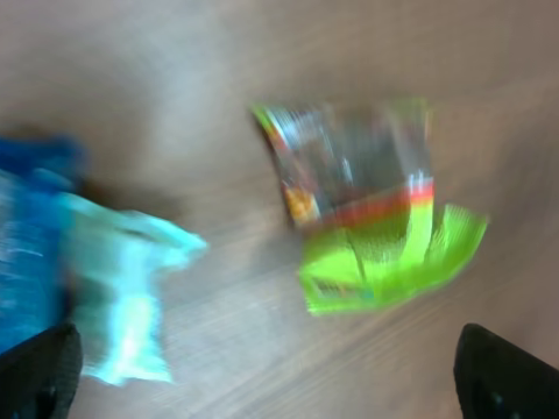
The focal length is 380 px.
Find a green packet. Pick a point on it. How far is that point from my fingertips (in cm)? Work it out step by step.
Where the fingertips would meet: at (259, 344), depth ≈ 9.5 cm
Green packet: at (374, 262), depth ≈ 22.2 cm
Forward = object depth - fingertip depth = 22.2 - 9.5 = 12.7 cm
Right of the fingertips ≈ 6.6 cm
Down from the fingertips ≈ -0.3 cm
Total distance = sqrt(forward^2 + right^2 + down^2) = sqrt(12.7^2 + 6.6^2 + (-0.3)^2) = 14.3 cm
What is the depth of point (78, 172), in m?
0.232
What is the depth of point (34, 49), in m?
0.209
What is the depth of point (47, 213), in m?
0.207
